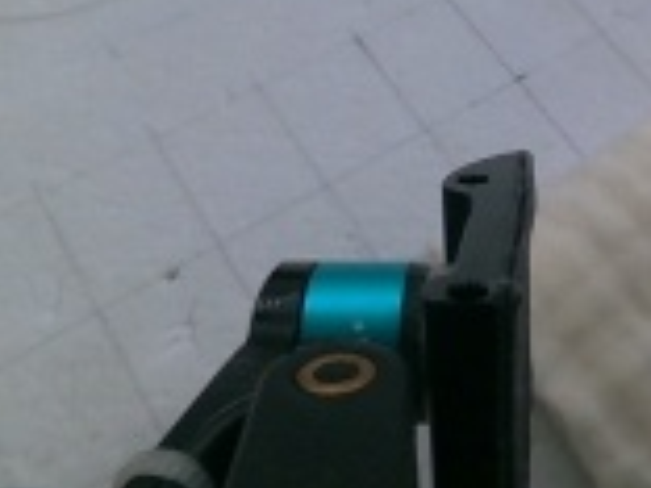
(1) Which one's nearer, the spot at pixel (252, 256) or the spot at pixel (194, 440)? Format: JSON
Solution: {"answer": "spot at pixel (194, 440)"}
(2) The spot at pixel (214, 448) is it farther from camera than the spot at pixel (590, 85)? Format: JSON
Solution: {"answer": false}
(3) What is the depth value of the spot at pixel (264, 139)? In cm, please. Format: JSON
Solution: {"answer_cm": 16.1}
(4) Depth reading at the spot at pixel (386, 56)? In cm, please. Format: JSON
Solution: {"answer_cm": 16.6}
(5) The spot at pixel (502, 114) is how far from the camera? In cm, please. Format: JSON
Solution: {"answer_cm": 15.7}
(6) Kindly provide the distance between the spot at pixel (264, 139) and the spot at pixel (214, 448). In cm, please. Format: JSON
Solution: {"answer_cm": 9.2}
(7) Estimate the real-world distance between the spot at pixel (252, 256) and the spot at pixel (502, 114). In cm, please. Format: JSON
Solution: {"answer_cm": 4.9}
